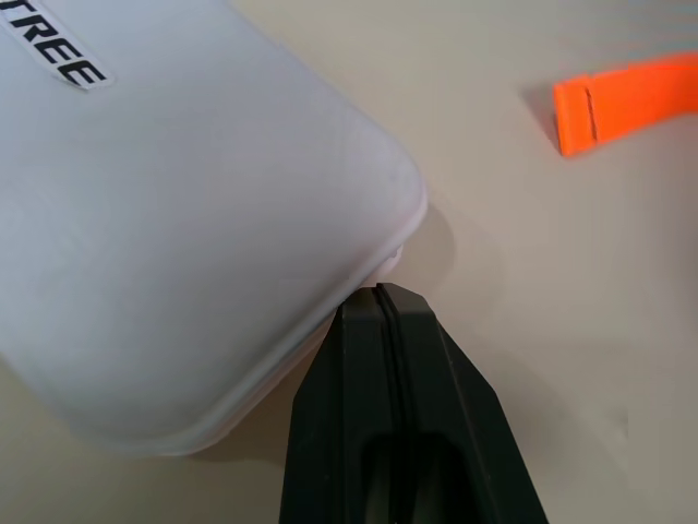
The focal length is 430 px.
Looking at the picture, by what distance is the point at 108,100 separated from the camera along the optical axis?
95 mm

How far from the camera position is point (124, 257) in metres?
0.079

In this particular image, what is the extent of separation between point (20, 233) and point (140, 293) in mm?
28

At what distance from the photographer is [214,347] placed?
2.87 inches

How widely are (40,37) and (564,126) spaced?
14.9 cm

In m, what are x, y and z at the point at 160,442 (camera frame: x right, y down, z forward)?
(-0.030, 0.030, 0.070)

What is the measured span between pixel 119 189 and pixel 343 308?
52 mm

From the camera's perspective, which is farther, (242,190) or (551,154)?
(551,154)

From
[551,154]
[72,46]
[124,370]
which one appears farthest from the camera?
[551,154]

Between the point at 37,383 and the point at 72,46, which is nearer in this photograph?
the point at 37,383

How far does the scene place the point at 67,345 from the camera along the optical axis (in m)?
0.072

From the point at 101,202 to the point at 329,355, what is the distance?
0.054m

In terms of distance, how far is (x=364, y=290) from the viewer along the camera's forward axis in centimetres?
7.6

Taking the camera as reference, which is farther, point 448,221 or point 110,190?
point 448,221

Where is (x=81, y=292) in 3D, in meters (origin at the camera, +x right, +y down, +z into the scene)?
(-0.047, 0.005, 0.076)

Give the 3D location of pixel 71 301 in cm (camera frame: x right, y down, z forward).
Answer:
(-4.8, 0.7, 7.5)

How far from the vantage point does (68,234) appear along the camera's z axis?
80mm

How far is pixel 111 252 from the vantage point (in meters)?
0.079

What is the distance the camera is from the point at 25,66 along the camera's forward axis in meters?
0.096

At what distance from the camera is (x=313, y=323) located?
0.079 metres

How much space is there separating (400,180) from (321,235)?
24 millimetres

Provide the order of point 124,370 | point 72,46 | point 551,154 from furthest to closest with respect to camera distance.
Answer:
point 551,154, point 72,46, point 124,370

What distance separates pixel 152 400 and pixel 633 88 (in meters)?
0.171
